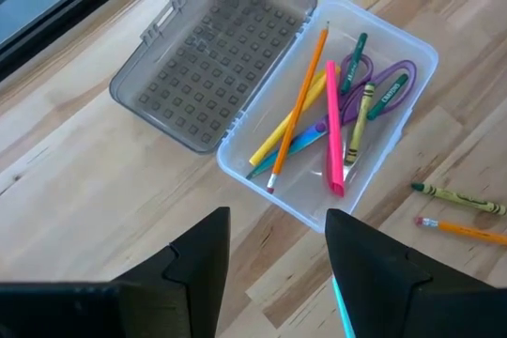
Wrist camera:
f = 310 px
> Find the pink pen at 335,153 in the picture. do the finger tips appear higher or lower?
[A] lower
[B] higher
A
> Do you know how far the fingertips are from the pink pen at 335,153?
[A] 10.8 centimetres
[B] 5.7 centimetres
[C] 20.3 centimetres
C
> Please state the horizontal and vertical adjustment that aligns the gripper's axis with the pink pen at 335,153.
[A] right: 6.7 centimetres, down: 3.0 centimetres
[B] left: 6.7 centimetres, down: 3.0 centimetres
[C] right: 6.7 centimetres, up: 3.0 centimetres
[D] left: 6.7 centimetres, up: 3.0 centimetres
A
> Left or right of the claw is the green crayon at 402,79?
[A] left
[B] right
B
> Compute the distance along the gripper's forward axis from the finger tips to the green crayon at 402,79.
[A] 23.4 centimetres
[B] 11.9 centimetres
A
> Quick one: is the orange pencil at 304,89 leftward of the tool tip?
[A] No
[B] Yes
A
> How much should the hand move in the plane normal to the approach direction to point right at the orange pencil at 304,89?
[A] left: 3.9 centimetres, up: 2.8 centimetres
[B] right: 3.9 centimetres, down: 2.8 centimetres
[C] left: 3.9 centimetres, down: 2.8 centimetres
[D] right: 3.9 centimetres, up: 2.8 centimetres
D
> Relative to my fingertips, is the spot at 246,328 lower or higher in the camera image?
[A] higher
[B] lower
B
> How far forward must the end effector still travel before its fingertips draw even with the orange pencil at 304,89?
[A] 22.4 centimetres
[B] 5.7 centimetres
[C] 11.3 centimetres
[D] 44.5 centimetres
A
